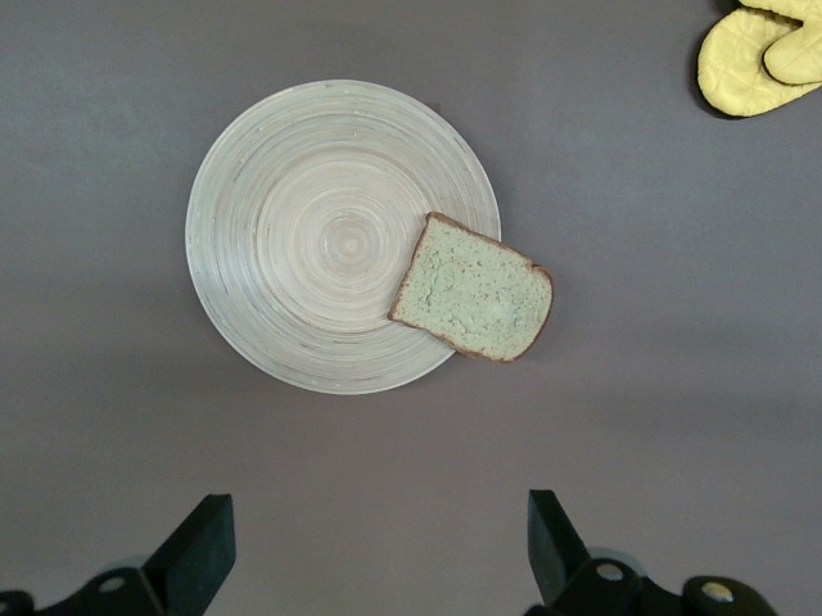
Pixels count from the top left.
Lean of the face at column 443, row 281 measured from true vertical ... 72 deg
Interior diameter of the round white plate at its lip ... 28.4 cm
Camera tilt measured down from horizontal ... 81 deg
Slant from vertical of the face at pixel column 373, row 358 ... 69 deg
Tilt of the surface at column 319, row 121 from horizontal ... 18 deg
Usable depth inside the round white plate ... 2.5 cm
